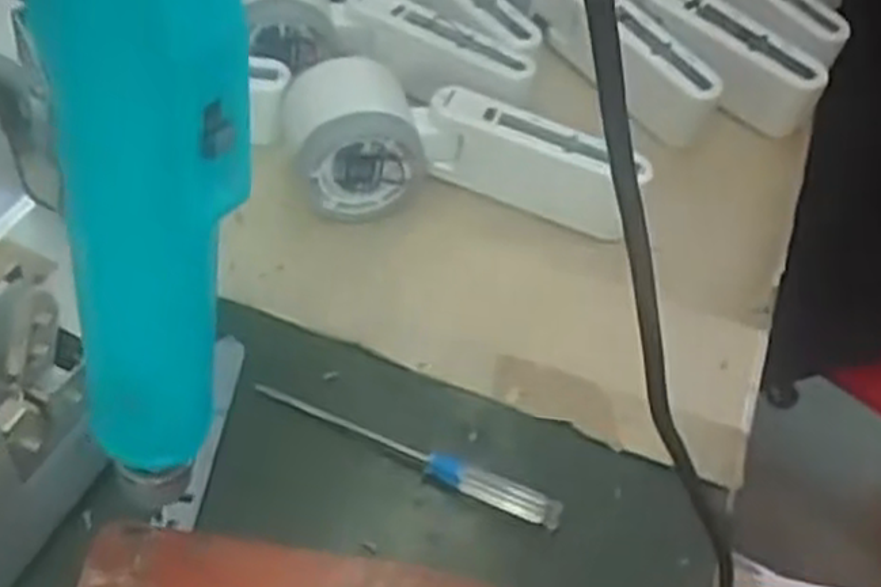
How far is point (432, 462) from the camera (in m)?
0.38
